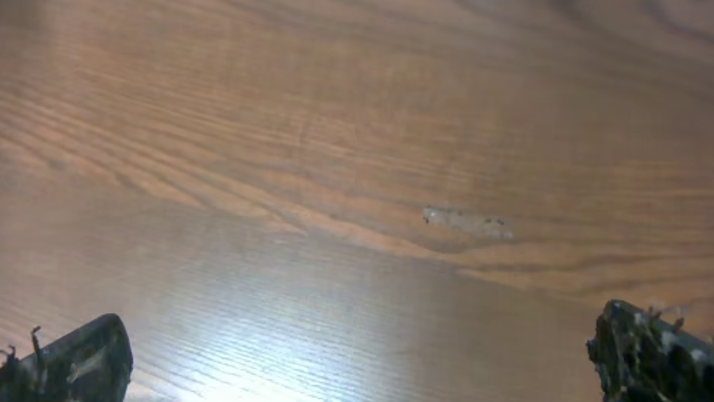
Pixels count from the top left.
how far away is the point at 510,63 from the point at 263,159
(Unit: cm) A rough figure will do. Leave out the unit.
25
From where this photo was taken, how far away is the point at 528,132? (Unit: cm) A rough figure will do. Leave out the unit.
42
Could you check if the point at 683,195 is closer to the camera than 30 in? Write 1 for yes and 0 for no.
1
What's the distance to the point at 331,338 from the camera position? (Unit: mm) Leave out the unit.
426
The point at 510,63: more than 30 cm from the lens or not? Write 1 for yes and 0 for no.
1
